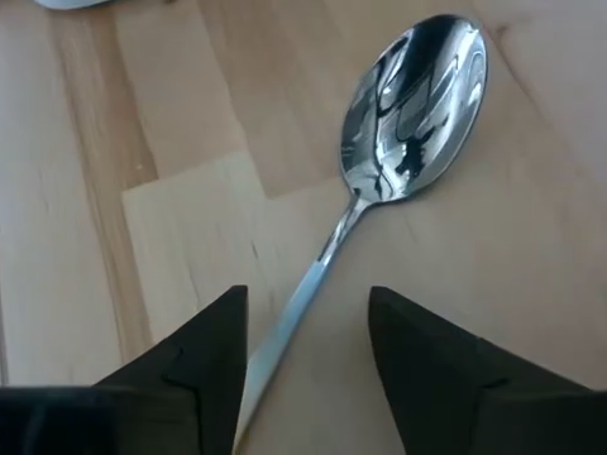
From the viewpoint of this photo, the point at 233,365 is three inches away.
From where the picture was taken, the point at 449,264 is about five inches away.
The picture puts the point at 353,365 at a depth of four inches.
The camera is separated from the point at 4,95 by six inches.
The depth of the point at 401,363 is three inches.
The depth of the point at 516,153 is five inches.
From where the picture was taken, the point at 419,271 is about five inches away.
